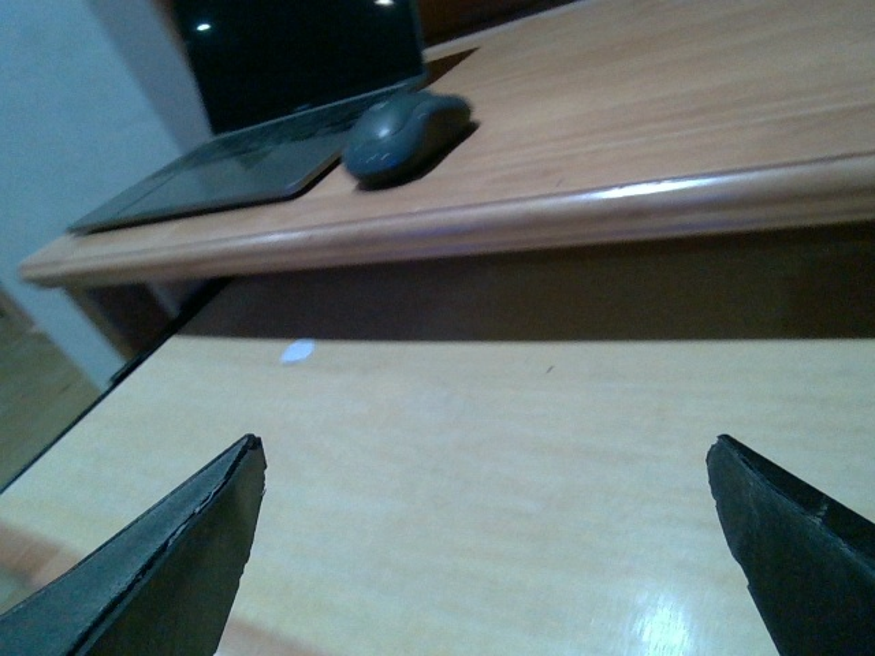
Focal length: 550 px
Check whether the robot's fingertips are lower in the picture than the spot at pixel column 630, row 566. no
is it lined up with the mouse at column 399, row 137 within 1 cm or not no
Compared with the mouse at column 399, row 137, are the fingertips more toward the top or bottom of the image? bottom
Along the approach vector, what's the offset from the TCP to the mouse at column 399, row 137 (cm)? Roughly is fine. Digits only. 25
